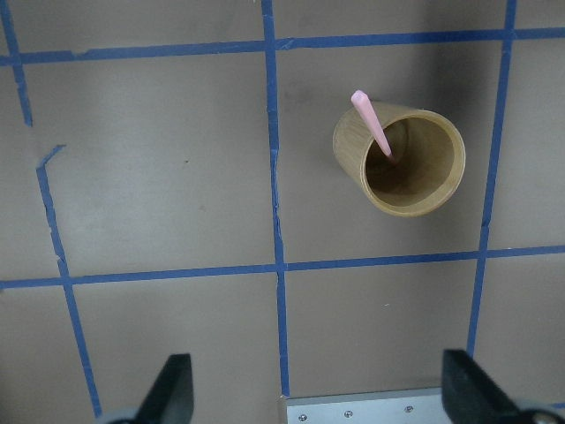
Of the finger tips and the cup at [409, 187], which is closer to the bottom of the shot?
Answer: The finger tips
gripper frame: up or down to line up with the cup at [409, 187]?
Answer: up
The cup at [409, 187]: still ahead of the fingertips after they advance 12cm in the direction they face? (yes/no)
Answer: Yes
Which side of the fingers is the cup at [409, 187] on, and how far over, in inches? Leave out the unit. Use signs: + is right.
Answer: +3.9
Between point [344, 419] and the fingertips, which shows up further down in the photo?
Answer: Point [344, 419]
